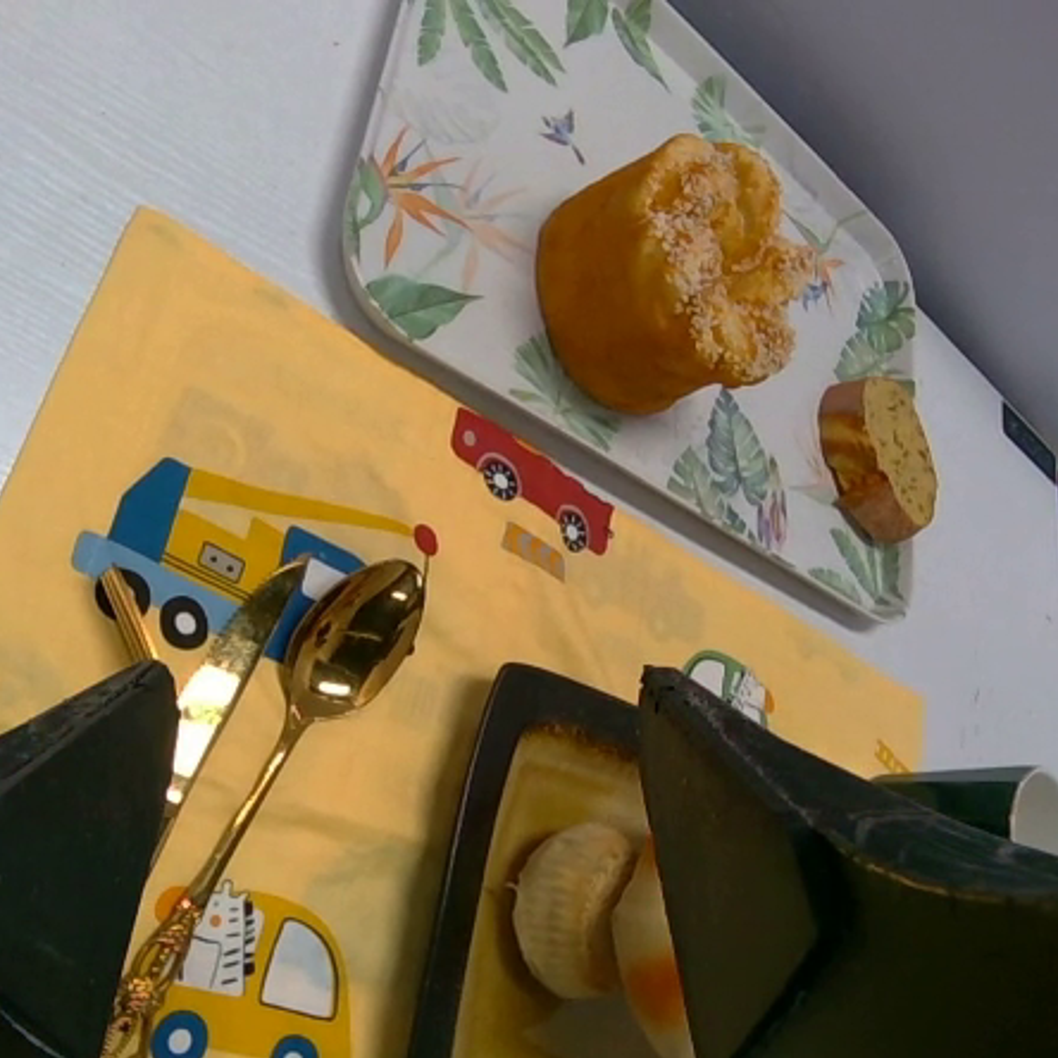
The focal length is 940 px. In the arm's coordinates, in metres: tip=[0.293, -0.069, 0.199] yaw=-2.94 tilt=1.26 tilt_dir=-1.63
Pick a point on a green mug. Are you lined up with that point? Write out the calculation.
Green mug: at (1018, 804)
Going straight down, the gripper lands at: (45, 764)
Error right in the picture: about 0.410 m
Error up in the picture: about -0.002 m
Picture right, in the arm's axes = (cos(yaw), sin(yaw)) = (cos(-2.94), sin(-2.94)) = (-0.980, -0.200)
Picture up, in the arm's axes = (-sin(yaw), cos(yaw)) = (0.200, -0.980)
Move = error right * picture right + error up * picture up = 0.410 * (-0.980, -0.200) + (-0.002) * (0.200, -0.980) = (-0.402, -0.080) m
Target = tip + move = (0.293, -0.069) + (-0.402, -0.080) = (-0.109, -0.149) m
Distance to move = sqrt((-0.402)^2 + (-0.080)^2) = 0.410 m
Lined up (within 0.02 m)? 0.410 >= 0.02, so no
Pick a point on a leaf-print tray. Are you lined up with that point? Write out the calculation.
Leaf-print tray: at (511, 101)
Going straight down, the gripper lands at: (45, 764)
Error right in the picture: about 0.179 m
Error up in the picture: about 0.339 m
Picture right, in the arm's axes = (cos(yaw), sin(yaw)) = (cos(-2.94), sin(-2.94)) = (-0.980, -0.200)
Picture up, in the arm's axes = (-sin(yaw), cos(yaw)) = (0.200, -0.980)
Move = error right * picture right + error up * picture up = 0.179 * (-0.980, -0.200) + 0.339 * (0.200, -0.980) = (-0.108, -0.368) m
Target = tip + move = (0.293, -0.069) + (-0.108, -0.368) = (0.185, -0.437) m
Distance to move = sqrt((-0.108)^2 + (-0.368)^2) = 0.384 m
Lined up (within 0.02 m)? 0.384 >= 0.02, so no
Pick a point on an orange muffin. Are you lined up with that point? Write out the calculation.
Orange muffin: at (670, 275)
Going straight down, the gripper lands at: (45, 764)
Error right in the picture: about 0.200 m
Error up in the picture: about 0.208 m
Picture right, in the arm's axes = (cos(yaw), sin(yaw)) = (cos(-2.94), sin(-2.94)) = (-0.980, -0.200)
Picture up, in the arm's axes = (-sin(yaw), cos(yaw)) = (0.200, -0.980)
Move = error right * picture right + error up * picture up = 0.200 * (-0.980, -0.200) + 0.208 * (0.200, -0.980) = (-0.154, -0.244) m
Target = tip + move = (0.293, -0.069) + (-0.154, -0.244) = (0.139, -0.313) m
Distance to move = sqrt((-0.154)^2 + (-0.244)^2) = 0.289 m
Lined up (within 0.02 m)? 0.289 >= 0.02, so no
